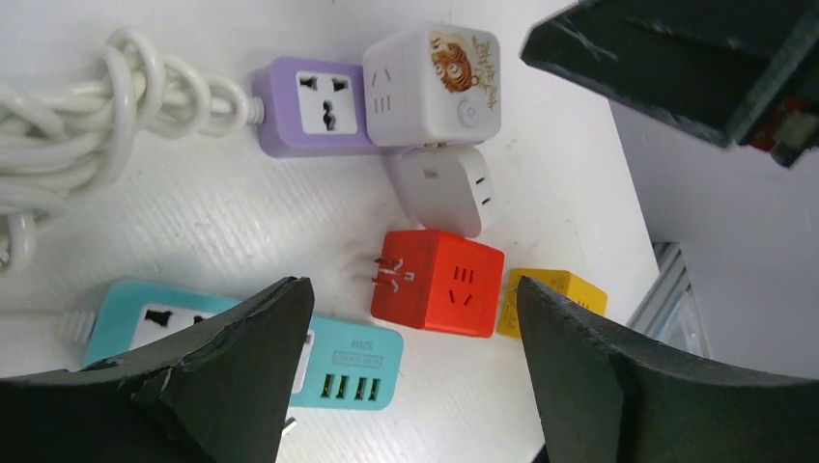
Let me know whether the red cube exceeds 1.9in in width.
Options: Yes | No
Yes
Find the distance between the red cube and the camera.
Options: 9.5in | 17.6in | 32.4in
9.5in
distance camera the plug
Options: 3.7in | 36.6in | 17.1in | 8.0in
8.0in
